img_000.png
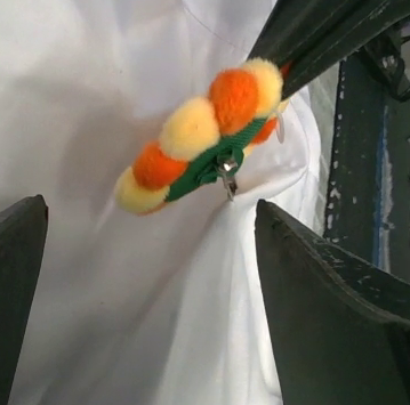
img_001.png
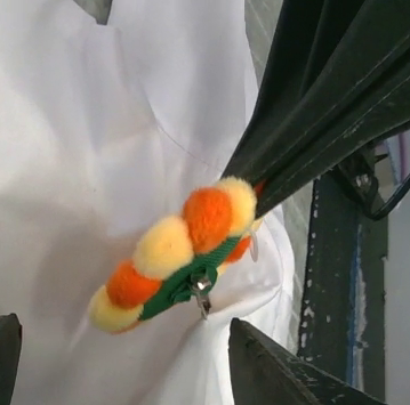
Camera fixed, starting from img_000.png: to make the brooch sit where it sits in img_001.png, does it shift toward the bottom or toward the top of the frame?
toward the bottom
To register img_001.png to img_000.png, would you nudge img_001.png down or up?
up
